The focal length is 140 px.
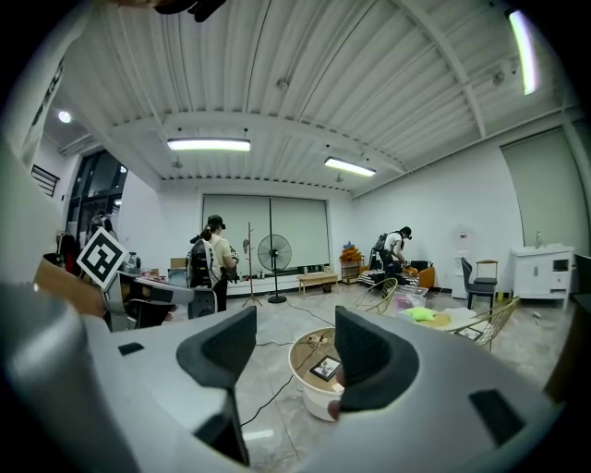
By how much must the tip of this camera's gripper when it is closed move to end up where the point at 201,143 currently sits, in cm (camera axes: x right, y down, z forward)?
(-118.3, -128.3, 126.5)

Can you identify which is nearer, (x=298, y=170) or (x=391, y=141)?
(x=391, y=141)

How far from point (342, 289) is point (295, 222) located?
2092 millimetres

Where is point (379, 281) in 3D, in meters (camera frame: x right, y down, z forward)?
(1.839, 0.905, 2.736)

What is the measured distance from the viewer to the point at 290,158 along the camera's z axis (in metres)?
2.432

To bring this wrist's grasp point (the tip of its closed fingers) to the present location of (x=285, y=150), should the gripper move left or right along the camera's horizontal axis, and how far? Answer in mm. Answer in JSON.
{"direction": "left", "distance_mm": 158}

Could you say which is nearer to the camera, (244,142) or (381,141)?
(244,142)

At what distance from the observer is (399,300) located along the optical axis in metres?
1.824

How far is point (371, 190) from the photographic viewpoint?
11.673 ft

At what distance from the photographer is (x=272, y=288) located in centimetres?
314.0

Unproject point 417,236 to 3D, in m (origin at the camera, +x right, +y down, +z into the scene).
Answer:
(2.654, -0.069, 2.456)

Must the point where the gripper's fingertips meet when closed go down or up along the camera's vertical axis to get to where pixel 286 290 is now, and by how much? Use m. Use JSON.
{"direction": "down", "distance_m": 1.173}

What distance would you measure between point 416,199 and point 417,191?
0.165 metres

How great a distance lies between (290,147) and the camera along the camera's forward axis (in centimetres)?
211.1

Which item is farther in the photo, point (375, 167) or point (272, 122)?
point (375, 167)

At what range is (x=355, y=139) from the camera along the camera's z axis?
6.178 feet

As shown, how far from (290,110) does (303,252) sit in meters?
3.054

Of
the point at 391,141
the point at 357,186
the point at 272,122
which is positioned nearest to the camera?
the point at 272,122

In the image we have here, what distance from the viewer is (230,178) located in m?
2.965

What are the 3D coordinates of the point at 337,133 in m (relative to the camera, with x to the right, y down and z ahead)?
(0.649, -1.642, 1.794)

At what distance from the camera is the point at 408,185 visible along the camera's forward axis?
100.40 inches

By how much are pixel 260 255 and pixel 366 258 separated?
3.018 meters

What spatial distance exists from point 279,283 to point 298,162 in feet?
8.853

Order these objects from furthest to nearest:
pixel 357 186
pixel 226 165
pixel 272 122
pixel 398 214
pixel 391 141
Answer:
pixel 357 186 > pixel 398 214 > pixel 226 165 > pixel 391 141 > pixel 272 122

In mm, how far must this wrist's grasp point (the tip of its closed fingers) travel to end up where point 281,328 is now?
1915

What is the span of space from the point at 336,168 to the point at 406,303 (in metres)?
2.915

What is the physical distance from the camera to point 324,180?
3404 millimetres
